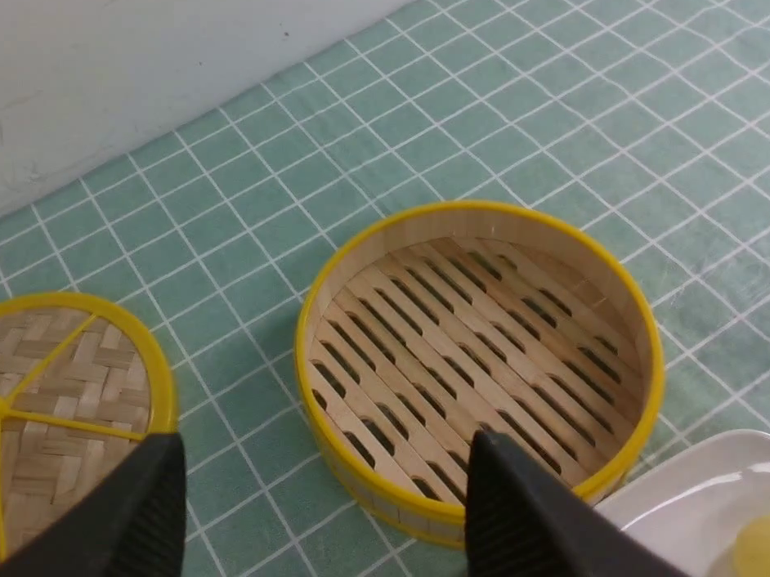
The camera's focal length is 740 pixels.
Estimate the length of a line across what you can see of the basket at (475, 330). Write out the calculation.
Physical size ≈ 21.7 cm
Edges: (309, 421), (649, 307)
Size in the image = √((649 - 309)² + (421 - 307)²) = 359 px
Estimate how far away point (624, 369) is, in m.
0.463
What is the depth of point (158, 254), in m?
0.623
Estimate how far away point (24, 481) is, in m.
0.491
